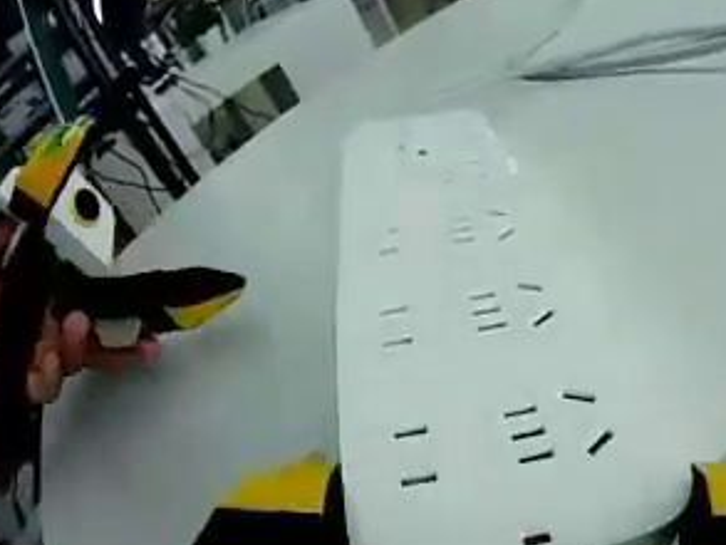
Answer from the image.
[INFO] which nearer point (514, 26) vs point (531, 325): point (531, 325)
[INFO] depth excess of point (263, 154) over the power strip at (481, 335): 0.366 m
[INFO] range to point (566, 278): 0.146 m
